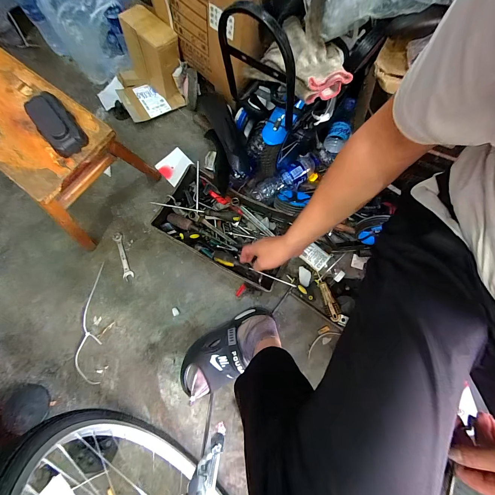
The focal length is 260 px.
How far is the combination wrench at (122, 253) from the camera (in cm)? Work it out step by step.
Edge pixels: (117, 232), (129, 280)
Real size across the line of sight ≈ 14.6 cm
Size in pixels = sqrt((129 - 117)^2 + (280 - 232)^2) = 49 px
Depth = focal length * real size / size in pixels = 260 * 14.6 / 49 = 77.5 cm
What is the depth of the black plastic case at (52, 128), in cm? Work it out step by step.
Edge pixels: (32, 96), (80, 152)
Real size across the line of sight ≈ 11.1 cm
Size in pixels = sqrt((80 - 32)^2 + (152 - 96)^2) = 74 px
Depth = focal length * real size / size in pixels = 260 * 11.1 / 74 = 39.0 cm
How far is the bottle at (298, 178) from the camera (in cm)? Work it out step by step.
Edge pixels: (256, 199), (328, 152)
Real size across the line of sight ≈ 24.1 cm
Size in pixels = sqrt((328 - 256)^2 + (199 - 152)^2) = 86 px
Depth = focal length * real size / size in pixels = 260 * 24.1 / 86 = 72.9 cm
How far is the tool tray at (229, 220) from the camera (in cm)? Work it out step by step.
Edge pixels: (154, 202), (277, 279)
Real size across the line of sight ≈ 40.7 cm
Size in pixels = sqrt((277 - 154)^2 + (279 - 202)^2) = 145 px
Depth = focal length * real size / size in pixels = 260 * 40.7 / 145 = 73.0 cm
